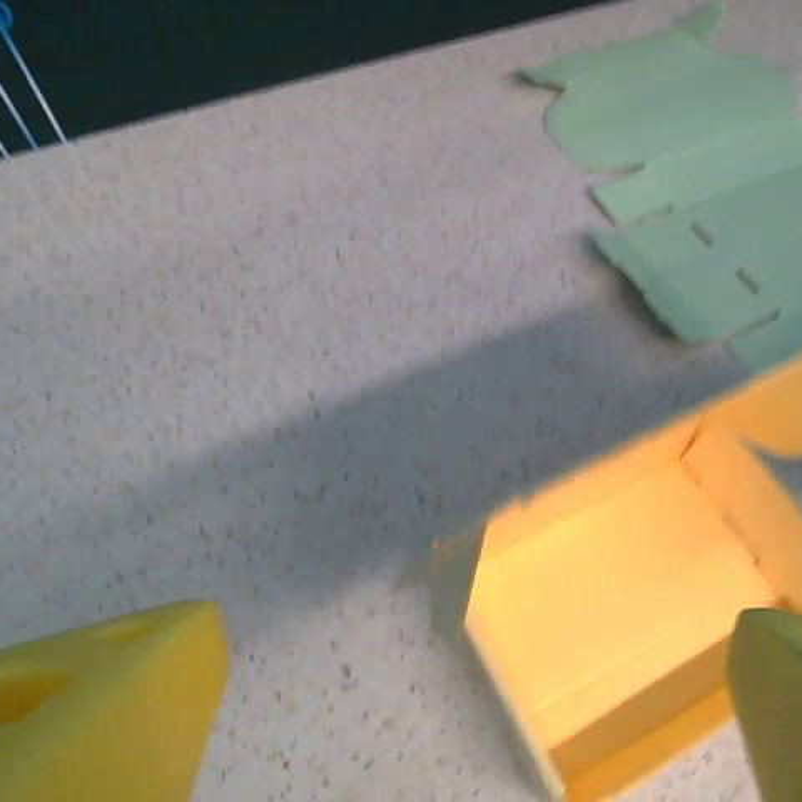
**Question:** The green blank would end up on which side, right or left, if the picture were turned through 360°?
**Answer:** right

**Question:** Is the gripper's left side, from the camera's view, the side facing the green blank?
**Answer:** no

